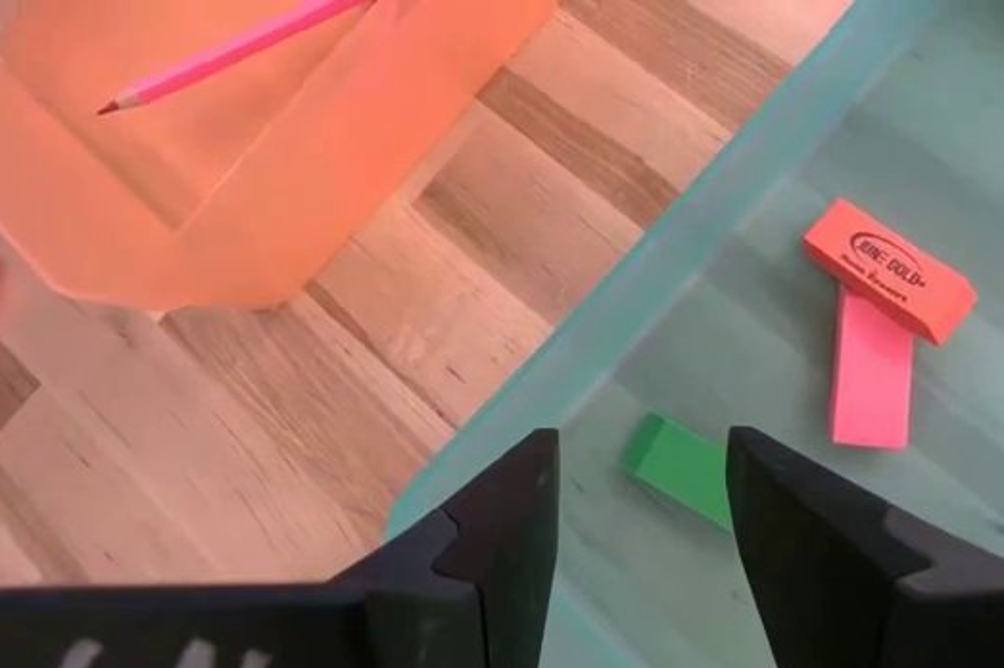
1. After trading the spots of the red eraser at (893, 275) and the green eraser at (670, 459), which way would the green eraser at (670, 459) have moved in the picture, right or left? Return JSON.
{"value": "right"}
2. Would taping a card over the left half of the image leave the pink eraser at (872, 382) mostly uncovered? Return JSON.
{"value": "yes"}
3. Keeping the red eraser at (893, 275) visible while masking the green eraser at (670, 459), from which side of the image should a card slide in: left or right? Return JSON.
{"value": "left"}
